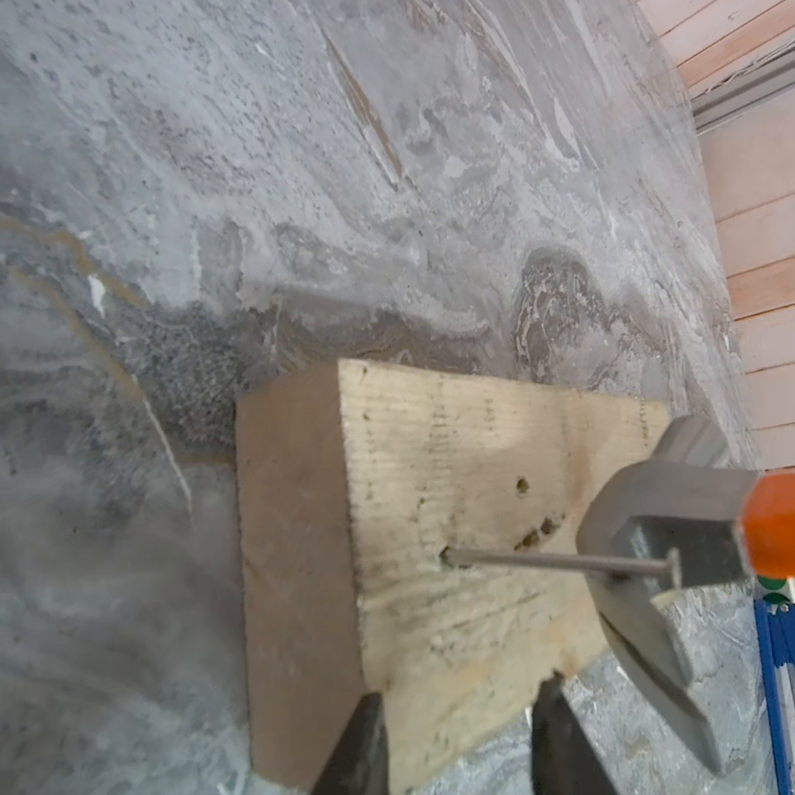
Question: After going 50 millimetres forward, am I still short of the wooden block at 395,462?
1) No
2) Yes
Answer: 1

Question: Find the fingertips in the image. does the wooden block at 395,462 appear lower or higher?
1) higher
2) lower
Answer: 1

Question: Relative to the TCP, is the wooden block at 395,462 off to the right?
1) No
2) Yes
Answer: 1

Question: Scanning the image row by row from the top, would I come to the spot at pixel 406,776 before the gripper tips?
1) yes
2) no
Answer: 2

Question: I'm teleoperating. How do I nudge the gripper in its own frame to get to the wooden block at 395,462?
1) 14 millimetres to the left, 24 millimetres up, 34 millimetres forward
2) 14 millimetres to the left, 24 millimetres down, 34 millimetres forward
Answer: 1

